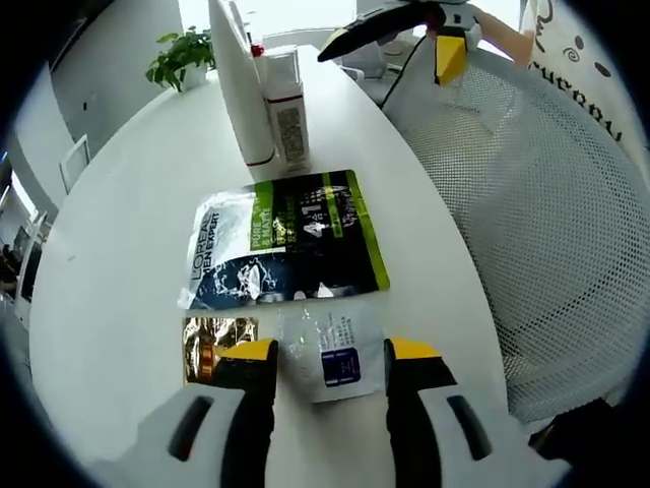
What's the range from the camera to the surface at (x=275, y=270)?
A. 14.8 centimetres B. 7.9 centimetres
A.
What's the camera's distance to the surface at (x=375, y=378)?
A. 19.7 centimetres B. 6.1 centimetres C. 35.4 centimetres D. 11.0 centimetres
D.
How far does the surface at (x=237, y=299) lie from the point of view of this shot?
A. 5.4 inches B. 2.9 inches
A.
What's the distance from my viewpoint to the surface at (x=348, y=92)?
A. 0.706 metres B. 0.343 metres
B.
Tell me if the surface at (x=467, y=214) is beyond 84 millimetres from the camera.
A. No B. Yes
B.
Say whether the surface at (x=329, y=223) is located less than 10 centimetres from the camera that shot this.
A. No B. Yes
A.
